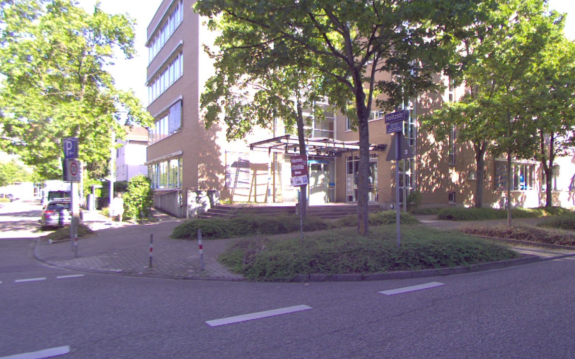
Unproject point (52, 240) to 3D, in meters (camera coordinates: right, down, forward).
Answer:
(-8.19, 2.05, 13.57)

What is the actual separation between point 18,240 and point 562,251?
693 inches

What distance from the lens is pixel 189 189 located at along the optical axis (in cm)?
2066

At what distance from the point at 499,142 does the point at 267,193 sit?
549 inches

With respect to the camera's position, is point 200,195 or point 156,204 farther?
point 156,204

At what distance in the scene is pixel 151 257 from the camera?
31.3ft

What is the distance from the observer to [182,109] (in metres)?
26.3

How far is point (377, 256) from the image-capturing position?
7896mm

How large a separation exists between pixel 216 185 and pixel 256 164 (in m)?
3.11

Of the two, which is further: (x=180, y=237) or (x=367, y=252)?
(x=180, y=237)

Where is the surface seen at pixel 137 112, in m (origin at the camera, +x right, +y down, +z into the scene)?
(-6.77, -2.92, 17.61)

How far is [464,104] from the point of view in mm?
17863

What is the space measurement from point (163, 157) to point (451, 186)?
22.1 metres

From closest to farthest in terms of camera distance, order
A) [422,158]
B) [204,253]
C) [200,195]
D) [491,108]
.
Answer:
[204,253] → [491,108] → [200,195] → [422,158]

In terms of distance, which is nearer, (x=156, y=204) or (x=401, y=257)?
(x=401, y=257)

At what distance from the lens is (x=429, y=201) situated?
82.6 feet

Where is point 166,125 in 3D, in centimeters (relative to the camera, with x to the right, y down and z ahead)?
(-949, -410, 3057)

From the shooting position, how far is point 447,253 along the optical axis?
8.13 meters

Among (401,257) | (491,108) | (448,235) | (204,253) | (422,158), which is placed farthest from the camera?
(422,158)

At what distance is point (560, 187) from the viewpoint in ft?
119

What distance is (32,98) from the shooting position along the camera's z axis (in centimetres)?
1432

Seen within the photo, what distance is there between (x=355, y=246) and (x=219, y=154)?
57.7ft

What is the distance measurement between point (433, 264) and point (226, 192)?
1821 cm
